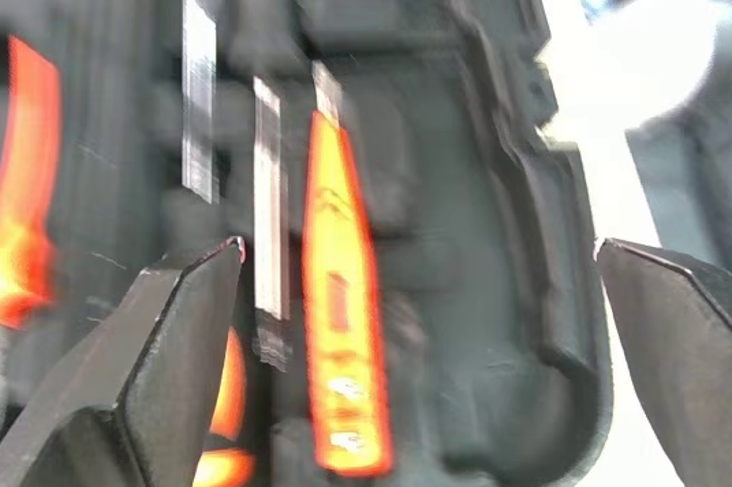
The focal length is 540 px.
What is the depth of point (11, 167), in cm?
15.7
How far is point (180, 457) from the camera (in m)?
0.07
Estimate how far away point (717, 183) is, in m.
0.34
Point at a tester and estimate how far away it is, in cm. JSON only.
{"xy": [339, 348], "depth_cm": 14.8}
